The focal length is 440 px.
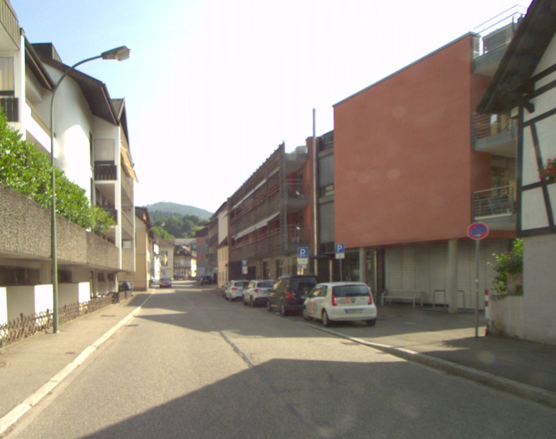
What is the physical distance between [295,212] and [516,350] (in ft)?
75.5

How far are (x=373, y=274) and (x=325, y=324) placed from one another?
37.2ft

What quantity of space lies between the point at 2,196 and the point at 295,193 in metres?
26.4

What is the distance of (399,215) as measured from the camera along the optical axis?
2119cm

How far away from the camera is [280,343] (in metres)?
11.3

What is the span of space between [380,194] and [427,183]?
94.1 inches

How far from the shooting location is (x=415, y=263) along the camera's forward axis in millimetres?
23533

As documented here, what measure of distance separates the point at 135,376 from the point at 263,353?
130 inches

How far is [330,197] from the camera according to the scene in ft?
94.4

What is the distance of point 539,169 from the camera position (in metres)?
11.0

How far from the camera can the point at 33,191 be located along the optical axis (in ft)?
30.9

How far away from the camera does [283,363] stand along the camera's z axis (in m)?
8.50

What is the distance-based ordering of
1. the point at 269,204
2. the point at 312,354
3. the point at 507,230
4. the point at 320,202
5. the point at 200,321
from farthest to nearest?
the point at 269,204
the point at 320,202
the point at 507,230
the point at 200,321
the point at 312,354

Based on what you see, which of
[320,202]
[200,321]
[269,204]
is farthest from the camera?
[269,204]

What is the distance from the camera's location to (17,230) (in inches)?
328

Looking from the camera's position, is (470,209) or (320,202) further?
(320,202)

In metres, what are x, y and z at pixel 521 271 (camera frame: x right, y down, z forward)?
(5.42, 1.32, 11.67)

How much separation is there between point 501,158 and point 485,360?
12.3m

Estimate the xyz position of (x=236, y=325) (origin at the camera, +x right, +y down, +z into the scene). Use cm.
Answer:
(-150, 370, 1494)

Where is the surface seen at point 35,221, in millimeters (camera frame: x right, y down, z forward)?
(-5890, -19, 9647)

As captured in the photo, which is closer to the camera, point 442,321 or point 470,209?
point 442,321

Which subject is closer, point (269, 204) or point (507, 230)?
point (507, 230)

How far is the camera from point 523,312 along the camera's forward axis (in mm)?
10988
